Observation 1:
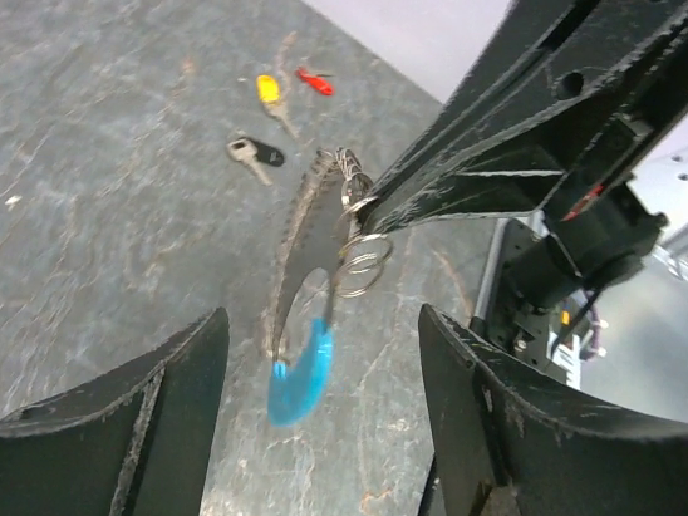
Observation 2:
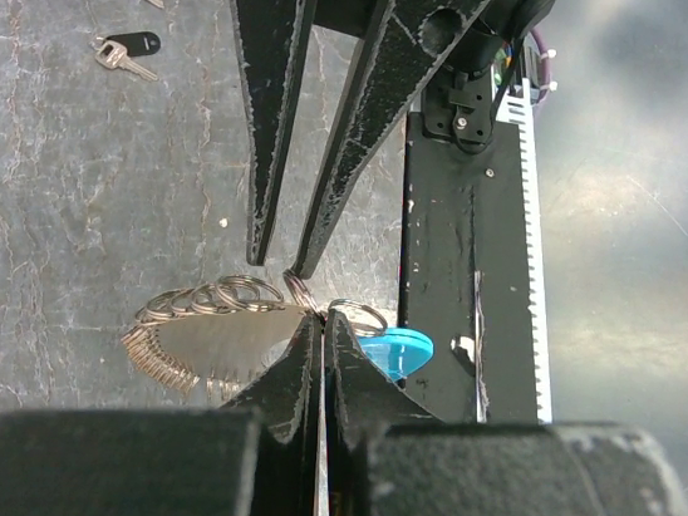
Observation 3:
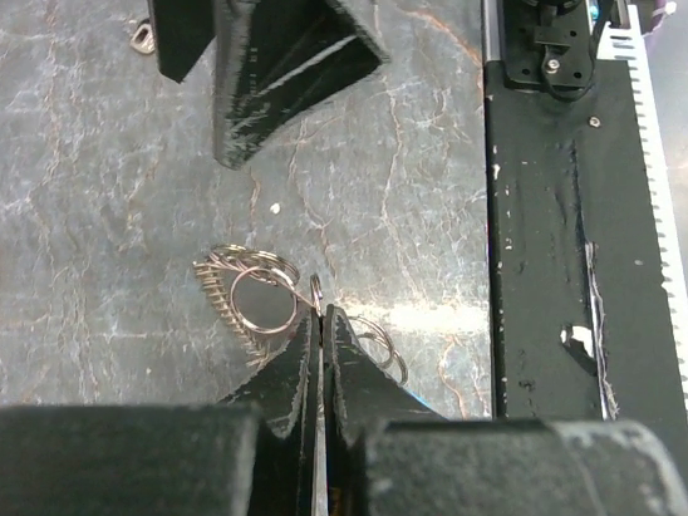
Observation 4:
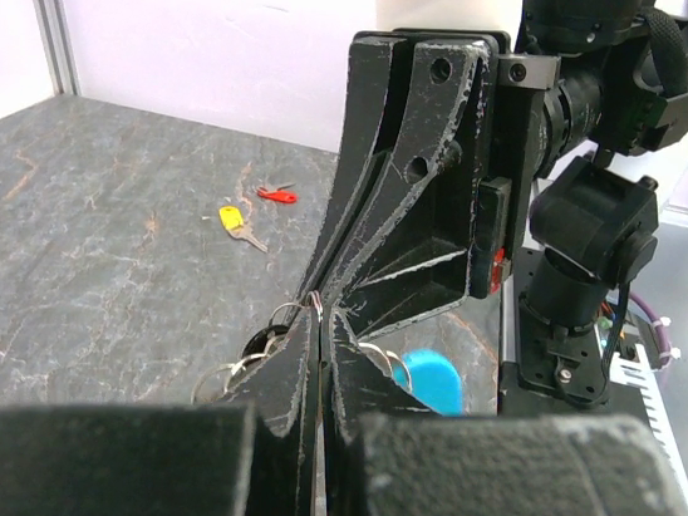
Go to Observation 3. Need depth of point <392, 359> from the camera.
Around 31.6 cm.
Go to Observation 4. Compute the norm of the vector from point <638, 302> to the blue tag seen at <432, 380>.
Around 40.8 cm.
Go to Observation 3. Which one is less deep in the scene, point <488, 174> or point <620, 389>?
Point <620, 389>.
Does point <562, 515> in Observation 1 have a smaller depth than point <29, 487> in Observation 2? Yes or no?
No.
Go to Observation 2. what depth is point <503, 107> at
Around 49.5 cm.
